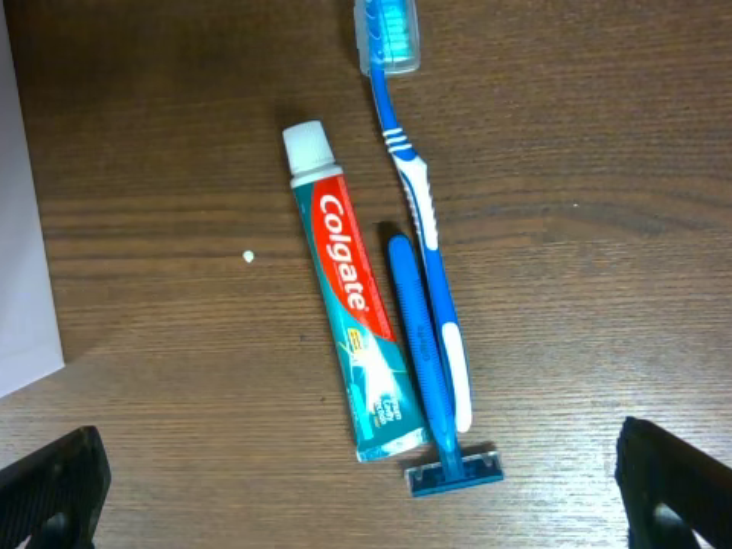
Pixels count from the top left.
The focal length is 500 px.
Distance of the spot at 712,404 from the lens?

approximately 21.7 centimetres

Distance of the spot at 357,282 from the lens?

approximately 19.8 centimetres

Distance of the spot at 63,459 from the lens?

approximately 7.5 centimetres

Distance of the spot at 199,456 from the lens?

approximately 23.0 centimetres

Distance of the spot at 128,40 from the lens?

approximately 20.9 centimetres

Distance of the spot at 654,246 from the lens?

approximately 21.0 centimetres

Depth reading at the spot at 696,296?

approximately 21.2 centimetres

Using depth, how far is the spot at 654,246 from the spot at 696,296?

approximately 2.8 centimetres

